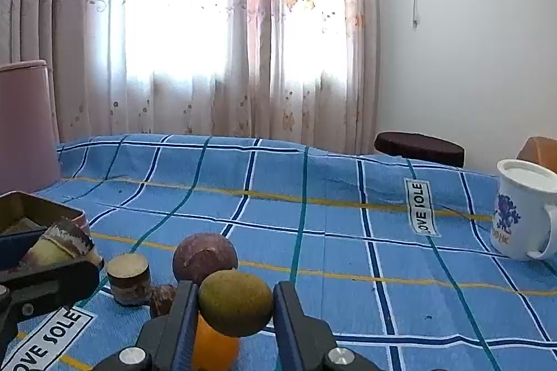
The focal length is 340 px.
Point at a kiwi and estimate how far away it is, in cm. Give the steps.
Pixel: (235, 302)
Edges: (235, 270), (235, 337)
Apparent size = 337 - 270 = 67 px
True size ≈ 2.3 cm
Distance from the camera = focal length × true size / apparent size = 340 × 2.3 / 67 = 11.7 cm
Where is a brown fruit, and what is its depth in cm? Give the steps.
Pixel: (205, 253)
Edges: (173, 271), (230, 243)
Apparent size = √((230 - 173)² + (271 - 243)²) = 64 px
True size ≈ 4.8 cm
Distance from the camera = focal length × true size / apparent size = 340 × 4.8 / 64 = 25.5 cm
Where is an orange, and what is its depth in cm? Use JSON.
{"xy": [215, 353], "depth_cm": 17.7}
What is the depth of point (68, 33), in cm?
96.3
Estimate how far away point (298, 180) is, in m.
0.450
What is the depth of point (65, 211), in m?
0.311
